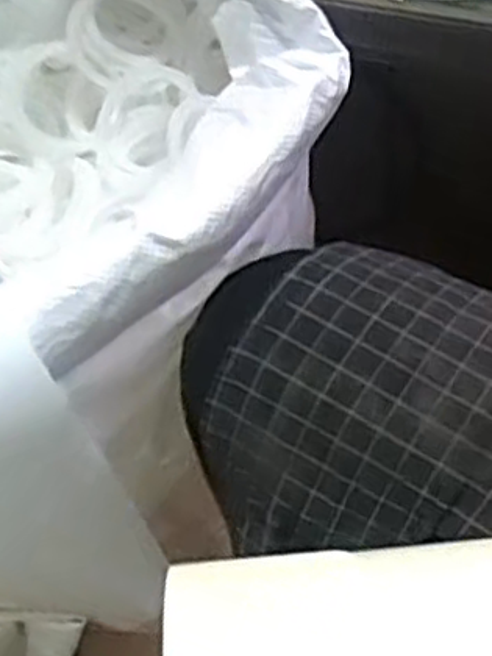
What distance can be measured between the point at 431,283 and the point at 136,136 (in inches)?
8.40

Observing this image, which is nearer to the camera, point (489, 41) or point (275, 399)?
point (275, 399)

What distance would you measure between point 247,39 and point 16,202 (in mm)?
166

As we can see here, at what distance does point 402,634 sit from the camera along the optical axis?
30.3cm

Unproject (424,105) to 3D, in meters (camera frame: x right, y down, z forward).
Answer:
(0.188, -0.235, 1.007)

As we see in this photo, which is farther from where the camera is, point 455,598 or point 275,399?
point 275,399

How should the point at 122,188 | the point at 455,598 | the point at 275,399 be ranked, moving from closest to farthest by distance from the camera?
the point at 455,598
the point at 275,399
the point at 122,188

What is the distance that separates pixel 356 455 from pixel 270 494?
2.05 inches

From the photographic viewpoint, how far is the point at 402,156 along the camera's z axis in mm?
1108

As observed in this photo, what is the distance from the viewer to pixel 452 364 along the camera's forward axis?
42.7 cm

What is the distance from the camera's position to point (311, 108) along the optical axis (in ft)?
1.58

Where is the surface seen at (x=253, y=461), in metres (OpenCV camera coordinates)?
(0.004, 0.062, 0.458)

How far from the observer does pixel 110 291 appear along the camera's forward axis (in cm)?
43.7

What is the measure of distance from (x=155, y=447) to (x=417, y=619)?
0.804 ft

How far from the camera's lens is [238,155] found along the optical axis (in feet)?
1.53

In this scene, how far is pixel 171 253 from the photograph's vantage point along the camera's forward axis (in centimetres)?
44.2

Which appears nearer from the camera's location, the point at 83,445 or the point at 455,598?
the point at 455,598

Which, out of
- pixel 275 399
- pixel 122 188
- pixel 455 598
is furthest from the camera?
pixel 122 188

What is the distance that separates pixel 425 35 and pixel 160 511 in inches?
13.06

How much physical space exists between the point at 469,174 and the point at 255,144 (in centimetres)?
69.8

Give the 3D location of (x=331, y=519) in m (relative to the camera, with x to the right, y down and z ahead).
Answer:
(0.040, 0.088, 0.448)

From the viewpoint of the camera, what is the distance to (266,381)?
1.456 ft

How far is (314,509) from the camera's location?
17.70 inches
